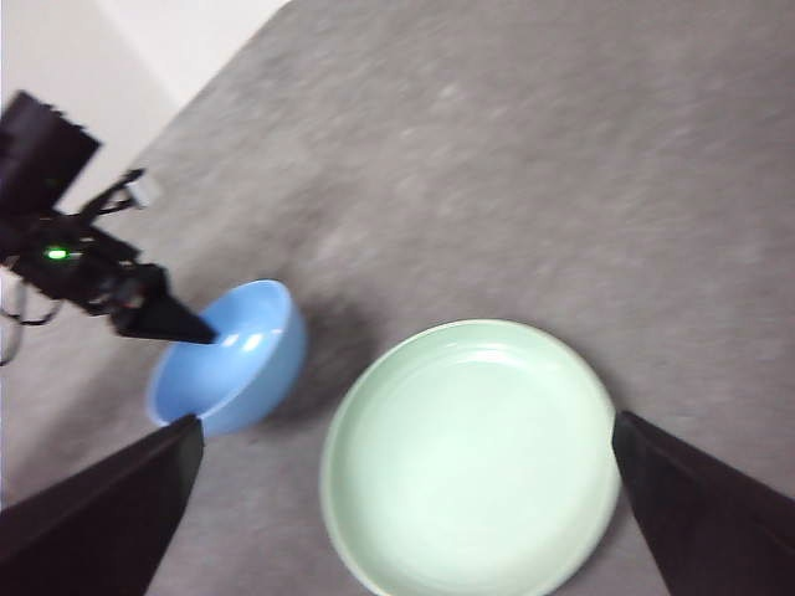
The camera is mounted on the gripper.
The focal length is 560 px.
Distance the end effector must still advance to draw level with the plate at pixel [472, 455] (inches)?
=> 8.6
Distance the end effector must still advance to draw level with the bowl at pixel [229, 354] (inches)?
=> 13.1
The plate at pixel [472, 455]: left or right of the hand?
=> right
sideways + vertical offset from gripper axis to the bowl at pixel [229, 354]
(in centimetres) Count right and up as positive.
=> [-15.5, -15.2]
